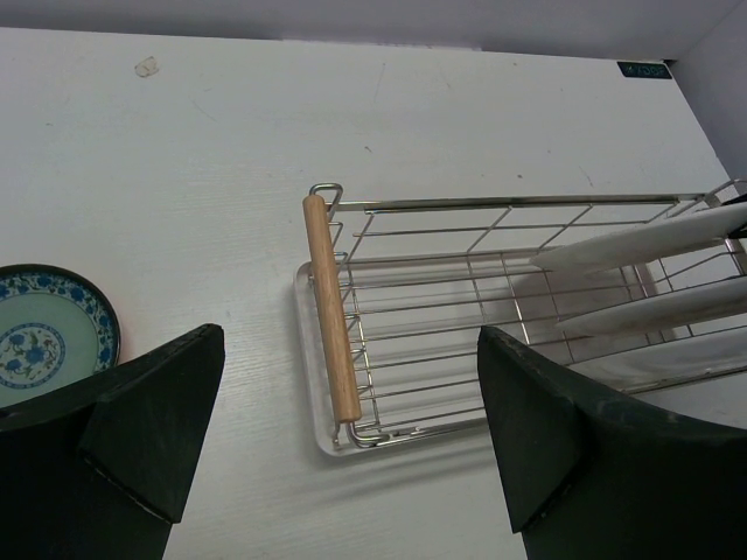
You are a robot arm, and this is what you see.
Q1. Is the gripper more to the left than the blue-patterned plate seen at x=58, y=323 is?
A1. No.

Q2. What's the distance from my viewpoint to the wooden handle seen at x=346, y=403, in mm? Number only.
A2. 254

Q3. how much distance between gripper fingers and the plain white plate seen at x=704, y=355
I need it in mm. Number only.
A3. 298

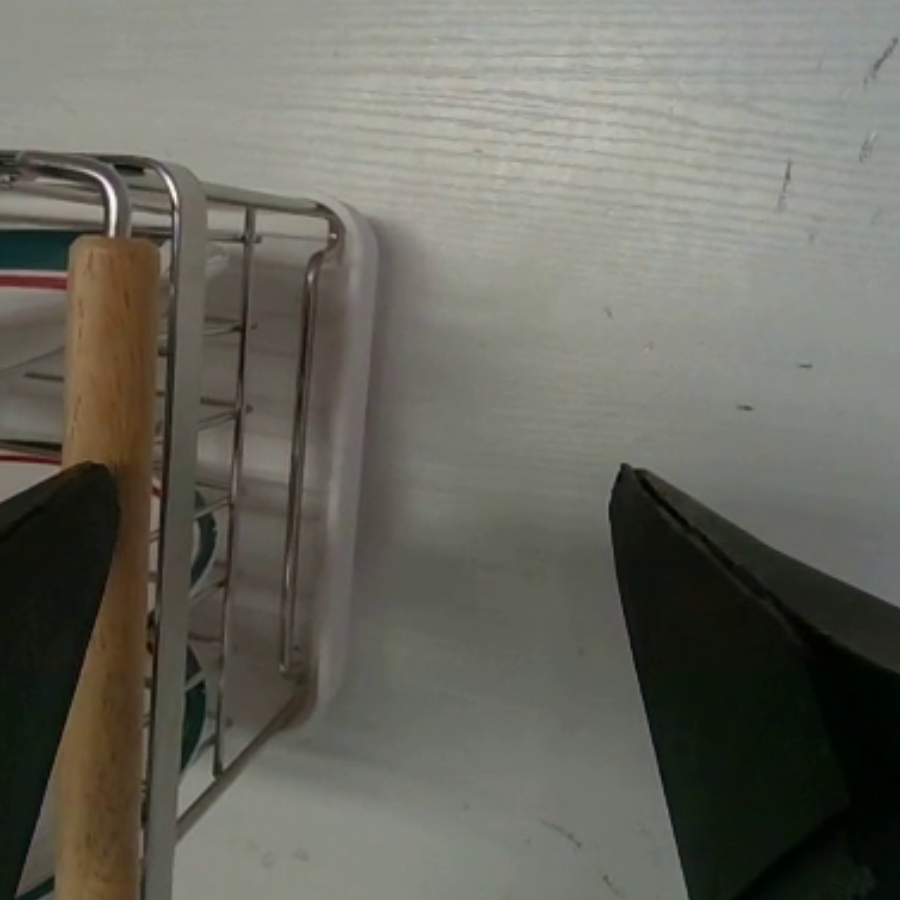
Q4. Is the gripper more to the left than the rack seen at x=266, y=342 is?
A4. No.

Q5. What's the distance from my viewpoint to the rack seen at x=266, y=342, in mm? Number only.
A5. 325

Q6. how much distance between gripper fingers and the wooden handle seen at x=111, y=273
I need it in mm. Number only.
A6. 52

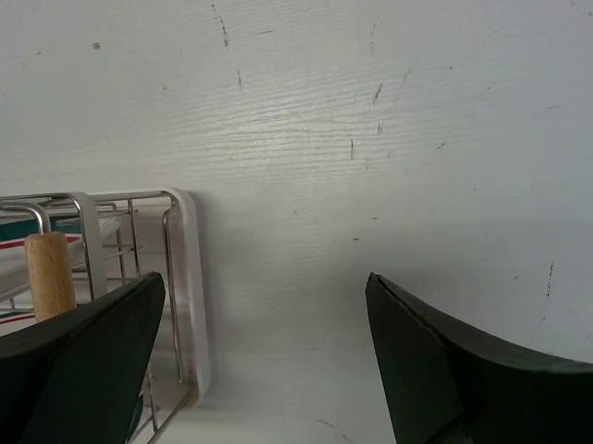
Q7. Is the gripper more to the left than the rack seen at x=177, y=380 is?
A7. No.

Q8. What's the distance from my viewpoint to the wooden handle seen at x=47, y=249, in mm? Number only.
A8. 143

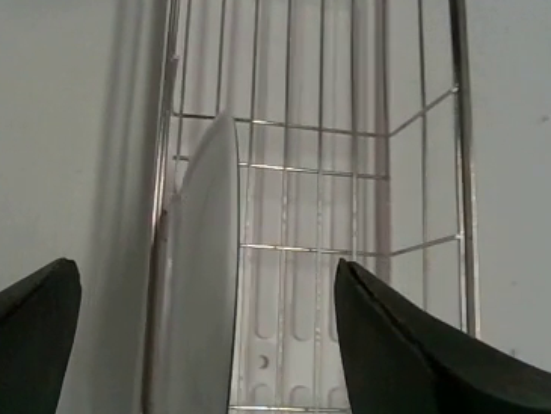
Q9. Is the gripper more to the left than the dish rack seen at x=316, y=20 is?
A9. Yes.

Q10. What's the distance from my viewpoint to the dish rack seen at x=316, y=20, in mm? Number only.
A10. 494

